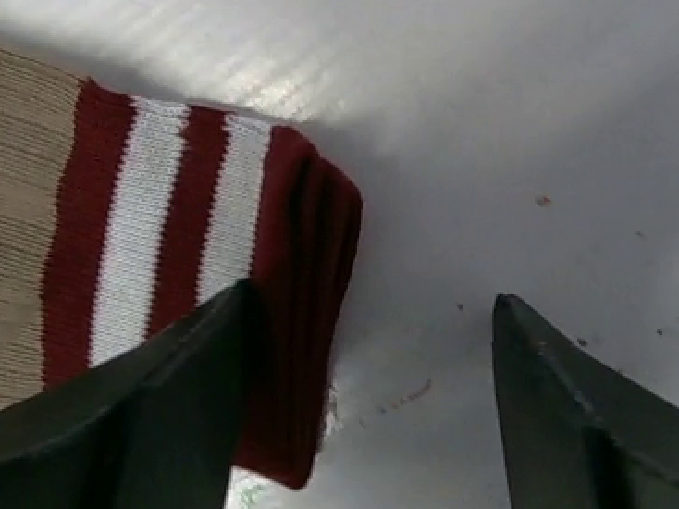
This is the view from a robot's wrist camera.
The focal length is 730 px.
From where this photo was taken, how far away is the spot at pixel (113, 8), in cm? approx. 14.9cm
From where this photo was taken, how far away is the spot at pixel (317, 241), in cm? approx. 14.8cm
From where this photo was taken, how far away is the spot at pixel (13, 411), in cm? approx. 8.9cm
